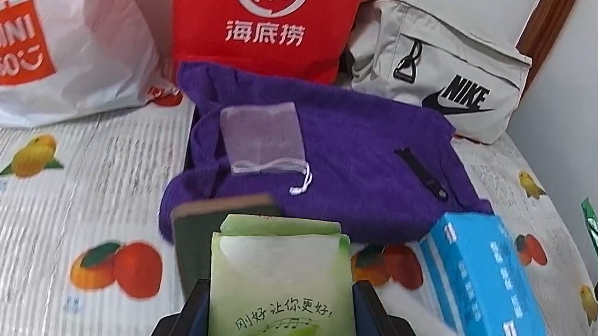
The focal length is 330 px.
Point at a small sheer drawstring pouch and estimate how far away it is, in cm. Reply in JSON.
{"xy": [262, 137], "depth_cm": 35.2}
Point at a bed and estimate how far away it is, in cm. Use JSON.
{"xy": [37, 239], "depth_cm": 24.2}
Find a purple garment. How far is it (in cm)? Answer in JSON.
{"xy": [332, 164], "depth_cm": 36.6}
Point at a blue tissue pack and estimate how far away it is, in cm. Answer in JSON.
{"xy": [487, 282], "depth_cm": 24.5}
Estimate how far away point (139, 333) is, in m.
0.221
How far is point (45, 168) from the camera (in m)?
0.288
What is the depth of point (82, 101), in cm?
30.5
